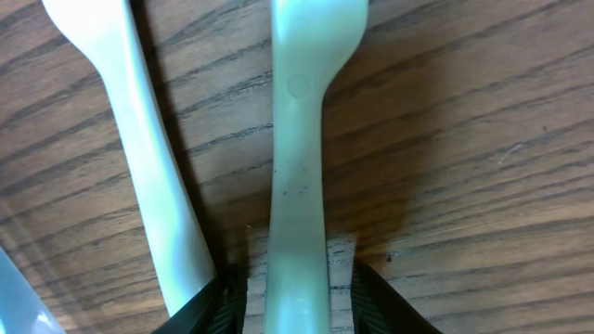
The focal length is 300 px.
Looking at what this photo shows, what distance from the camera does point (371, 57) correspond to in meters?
0.07

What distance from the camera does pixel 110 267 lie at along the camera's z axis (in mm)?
103

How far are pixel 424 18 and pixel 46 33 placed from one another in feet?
0.32

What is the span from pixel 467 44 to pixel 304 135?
0.04m

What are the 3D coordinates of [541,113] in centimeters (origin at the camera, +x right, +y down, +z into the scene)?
(6.2, -1.3, 7.5)

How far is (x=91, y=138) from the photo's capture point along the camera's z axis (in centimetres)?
8.8

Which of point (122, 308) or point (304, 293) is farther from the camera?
point (122, 308)

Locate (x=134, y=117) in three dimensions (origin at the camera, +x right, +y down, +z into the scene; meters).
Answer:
(-0.044, -0.013, 0.081)

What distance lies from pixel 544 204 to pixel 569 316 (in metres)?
0.04

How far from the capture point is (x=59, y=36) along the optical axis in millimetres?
79

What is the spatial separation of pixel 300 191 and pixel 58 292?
9.9cm

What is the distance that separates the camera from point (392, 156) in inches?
3.22

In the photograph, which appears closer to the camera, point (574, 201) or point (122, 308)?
point (574, 201)

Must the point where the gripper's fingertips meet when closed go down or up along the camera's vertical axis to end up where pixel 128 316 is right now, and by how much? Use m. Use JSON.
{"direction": "down", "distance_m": 0.021}

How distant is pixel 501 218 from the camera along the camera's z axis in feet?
0.28

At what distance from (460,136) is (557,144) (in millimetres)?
25

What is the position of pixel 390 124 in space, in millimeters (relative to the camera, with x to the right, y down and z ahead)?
(25, -11, 79)

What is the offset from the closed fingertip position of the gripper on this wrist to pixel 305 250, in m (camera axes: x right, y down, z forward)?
(0.003, -0.011, -0.009)

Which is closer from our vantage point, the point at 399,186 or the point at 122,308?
the point at 399,186

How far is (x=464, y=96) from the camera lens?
0.07 metres

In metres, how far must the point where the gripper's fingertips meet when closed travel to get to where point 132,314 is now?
0.06

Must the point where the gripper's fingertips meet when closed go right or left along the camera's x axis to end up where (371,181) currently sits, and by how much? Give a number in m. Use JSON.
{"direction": "right", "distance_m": 0.022}

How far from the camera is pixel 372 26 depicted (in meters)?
0.07

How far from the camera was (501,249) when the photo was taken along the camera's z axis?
8.8 centimetres

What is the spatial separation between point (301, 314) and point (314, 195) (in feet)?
0.11
